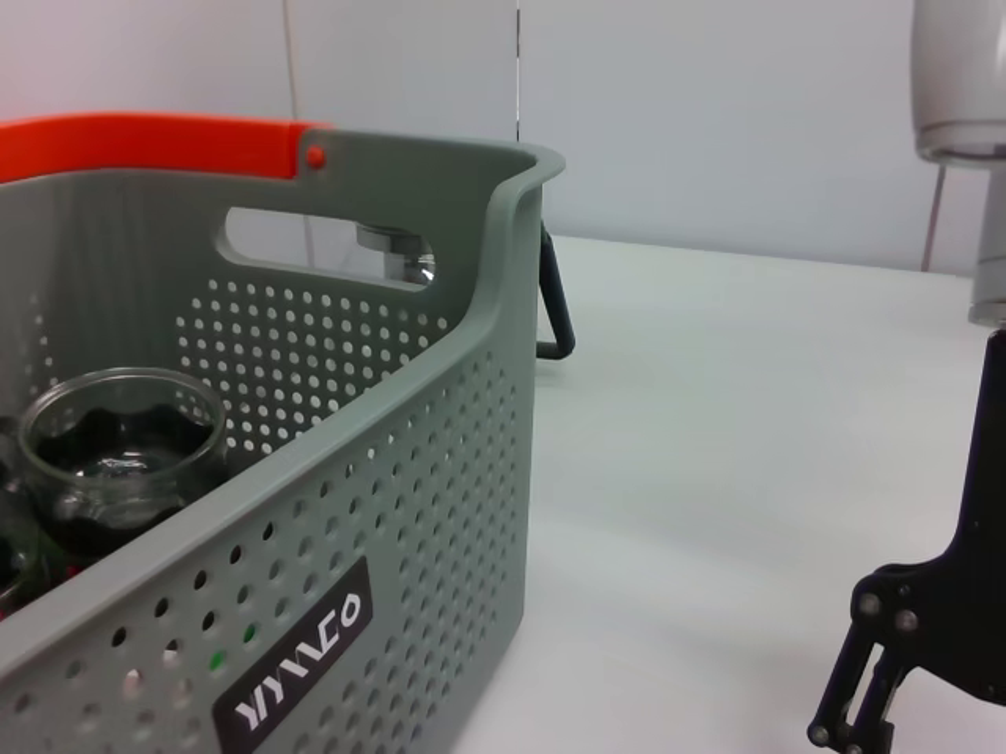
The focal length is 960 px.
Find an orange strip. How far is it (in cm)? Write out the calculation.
Position in the image: (91, 140)
Endpoints: (155, 116), (156, 169)
Apparent span = √((156 − 155)² + (169 − 116)²) = 53 px
Real span ≈ 2.3 cm
Depth = focal length × real span ÷ apparent span = 960 × 2.3 ÷ 53 = 41.7 cm
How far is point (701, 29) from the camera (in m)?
0.85
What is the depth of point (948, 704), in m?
0.35
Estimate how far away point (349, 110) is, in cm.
66.1
